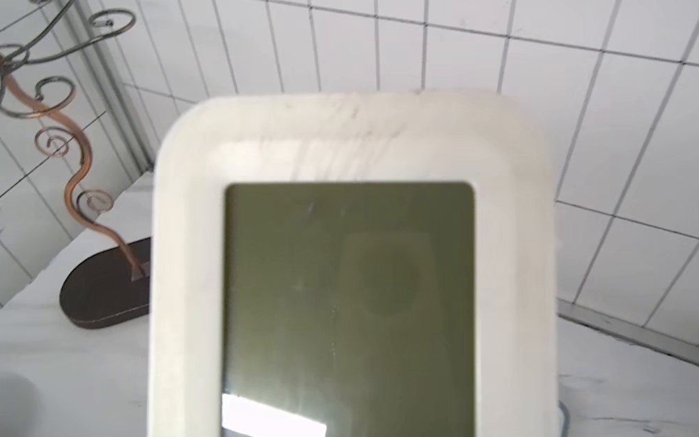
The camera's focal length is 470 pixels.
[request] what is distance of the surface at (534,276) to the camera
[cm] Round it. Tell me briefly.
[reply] Seen from the camera, the surface at (534,276) lies at a depth of 8 cm.
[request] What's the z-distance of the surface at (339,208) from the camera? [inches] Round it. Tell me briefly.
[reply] The surface at (339,208) has a depth from the camera of 3 in.
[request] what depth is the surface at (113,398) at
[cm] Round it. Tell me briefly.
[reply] The distance from the camera to the surface at (113,398) is 55 cm.
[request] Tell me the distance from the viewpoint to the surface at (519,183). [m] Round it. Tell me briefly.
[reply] The surface at (519,183) has a depth from the camera of 0.08 m.
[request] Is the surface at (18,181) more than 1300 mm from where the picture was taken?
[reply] No
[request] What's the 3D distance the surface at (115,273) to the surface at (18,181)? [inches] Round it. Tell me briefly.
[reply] A string stretched from the surface at (115,273) to the surface at (18,181) would measure 8 in.
